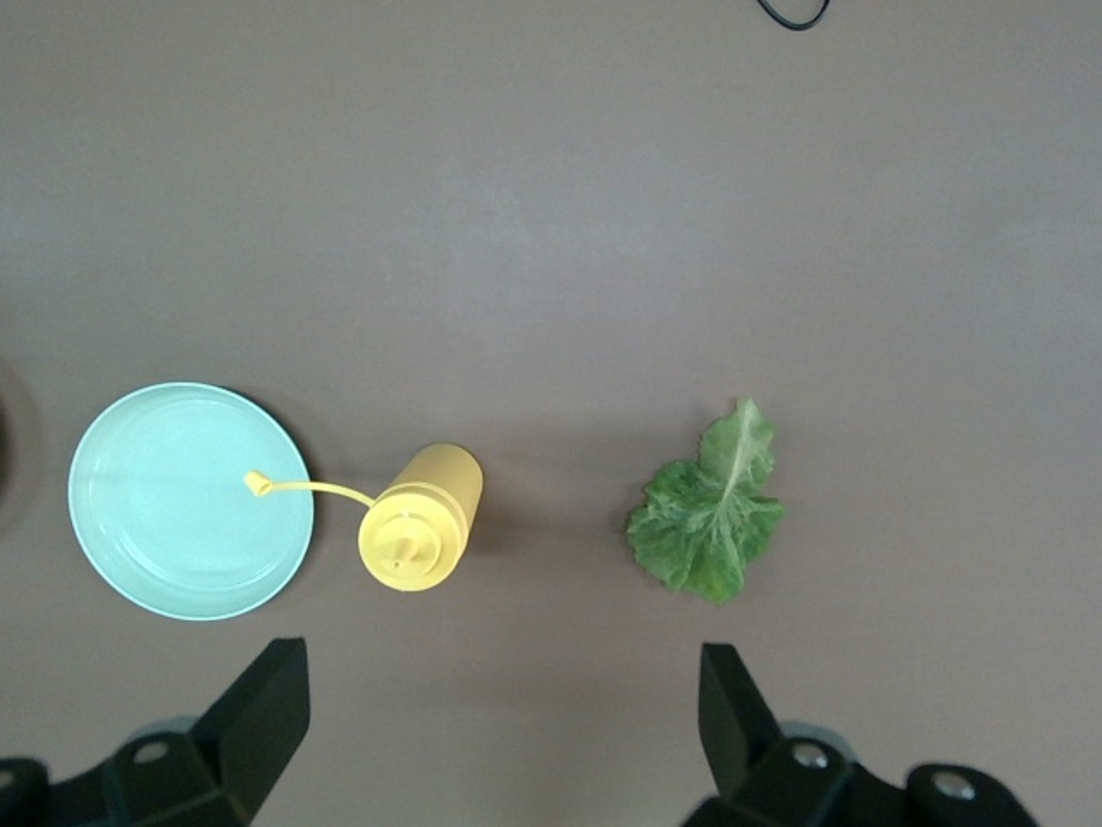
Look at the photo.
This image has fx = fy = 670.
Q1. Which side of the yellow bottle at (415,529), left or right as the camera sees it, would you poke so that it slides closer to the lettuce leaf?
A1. left

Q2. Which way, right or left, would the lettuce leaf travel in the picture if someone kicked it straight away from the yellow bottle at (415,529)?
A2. right

